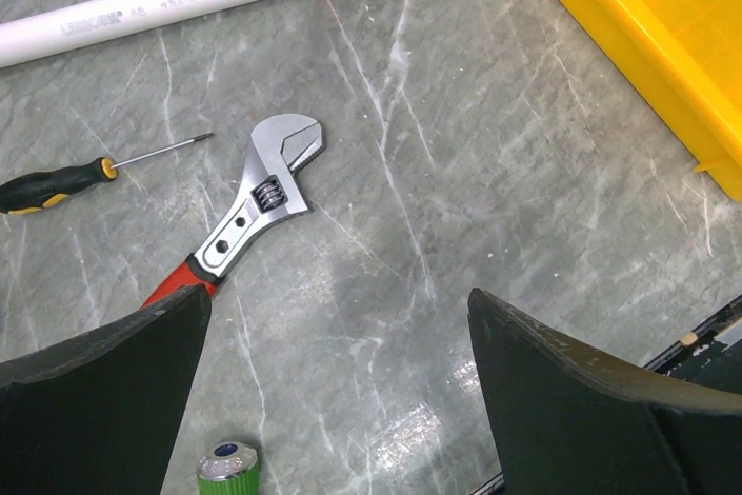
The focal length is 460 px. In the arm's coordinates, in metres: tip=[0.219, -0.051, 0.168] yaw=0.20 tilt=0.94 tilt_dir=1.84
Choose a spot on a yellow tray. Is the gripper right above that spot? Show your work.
Yellow tray: at (702, 46)
Going straight down, the gripper lands at: (370, 283)
Offset right in the picture: about 0.214 m
Offset up in the picture: about 0.156 m
Picture right, in the arm's axes = (cos(yaw), sin(yaw)) = (cos(0.20), sin(0.20)) = (0.980, 0.199)
Picture up, in the arm's axes = (-sin(yaw), cos(yaw)) = (-0.199, 0.980)
Move = offset right * picture right + offset up * picture up = 0.214 * (0.980, 0.199) + 0.156 * (-0.199, 0.980) = (0.179, 0.195) m
Target = tip + move = (0.219, -0.051) + (0.179, 0.195) = (0.398, 0.144) m
Length of the move = sqrt(0.179^2 + 0.195^2) = 0.265 m
Lined up (within 0.02 m)? 0.265 >= 0.02, so no
